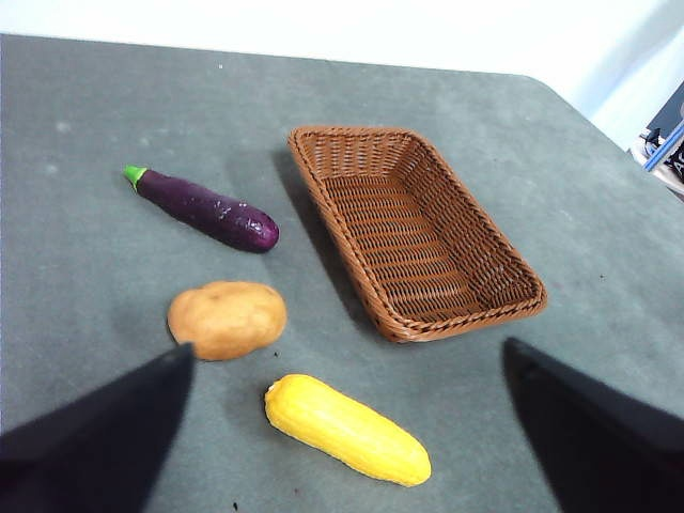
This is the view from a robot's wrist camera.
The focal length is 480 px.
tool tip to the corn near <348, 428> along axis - 0.167 m
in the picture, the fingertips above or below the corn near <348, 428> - above
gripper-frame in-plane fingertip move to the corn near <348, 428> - 0.001 m left, 0.163 m down
